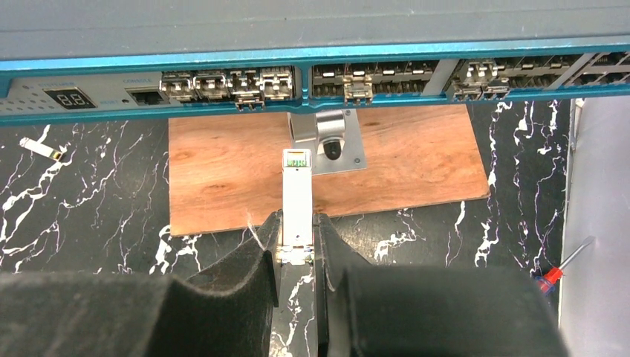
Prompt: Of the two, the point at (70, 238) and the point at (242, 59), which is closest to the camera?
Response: point at (242, 59)

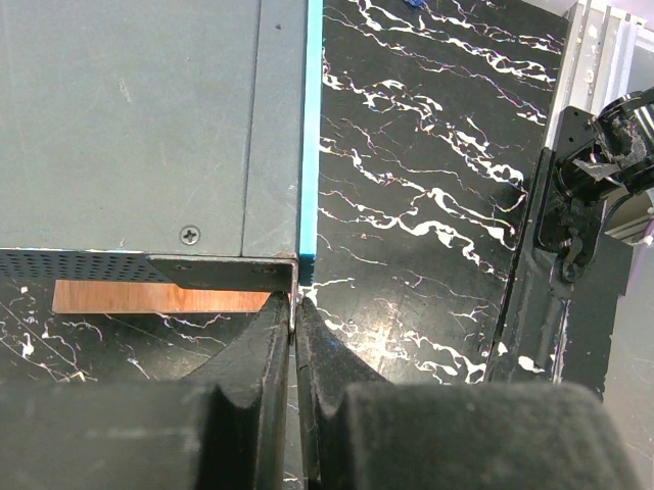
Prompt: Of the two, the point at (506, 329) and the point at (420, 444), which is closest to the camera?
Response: point at (420, 444)

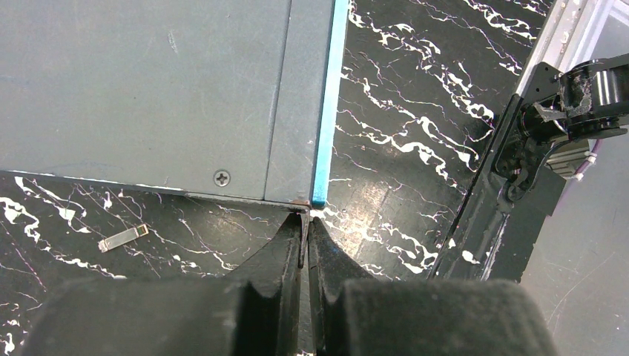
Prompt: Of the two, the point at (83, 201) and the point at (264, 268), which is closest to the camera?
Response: point at (264, 268)

